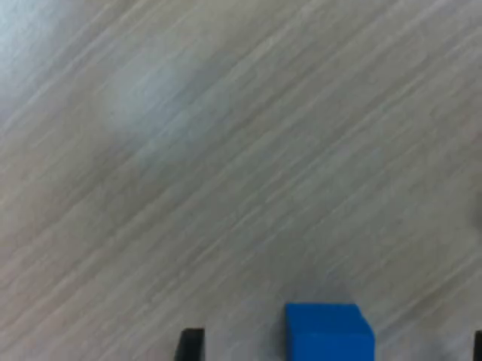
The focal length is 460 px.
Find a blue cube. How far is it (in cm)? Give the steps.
Pixel: (325, 332)
Edges: (288, 332), (373, 332)
Size in pixels = 373 − 288 = 85 px
Physical size ≈ 2.6 cm
Distance from the camera = focal length × physical size ÷ size in pixels = 460 × 2.6 ÷ 85 = 14.1 cm
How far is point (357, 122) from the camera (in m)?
0.158
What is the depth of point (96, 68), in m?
0.157
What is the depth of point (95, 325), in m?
0.169
